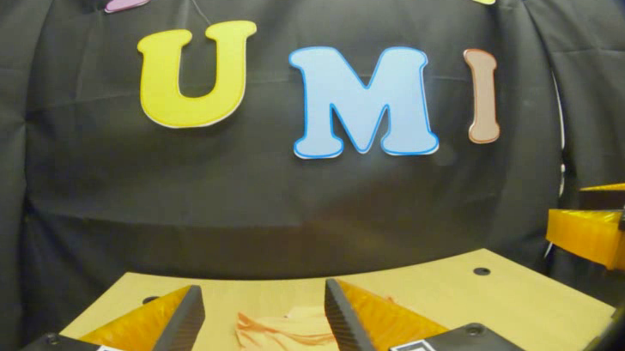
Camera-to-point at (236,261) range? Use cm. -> The distance between the lens and the point at (236,261) is 67.7cm.
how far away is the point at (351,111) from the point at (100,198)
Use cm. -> The actual distance between the point at (100,198) and the point at (351,111) is close to 72.9cm.
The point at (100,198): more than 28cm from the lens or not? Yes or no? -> yes
